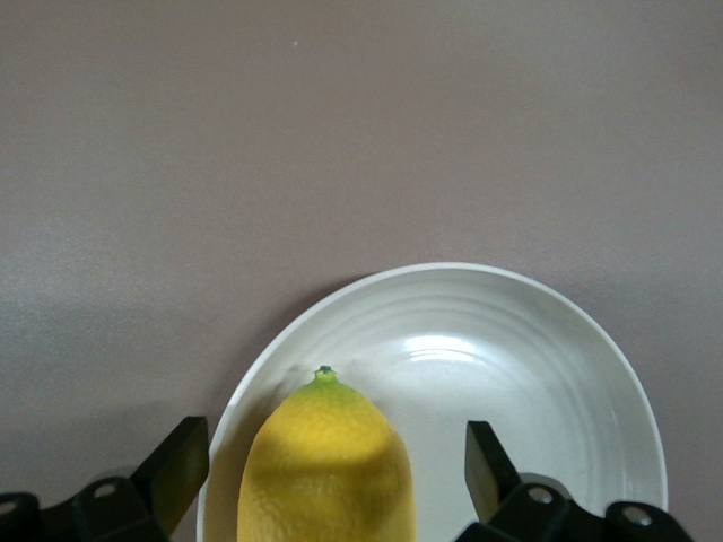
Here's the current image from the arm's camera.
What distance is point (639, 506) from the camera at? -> 97 mm.
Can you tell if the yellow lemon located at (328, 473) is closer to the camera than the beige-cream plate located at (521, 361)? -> Yes.
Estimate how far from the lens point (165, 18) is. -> 192 mm.
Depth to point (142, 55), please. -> 189 mm.
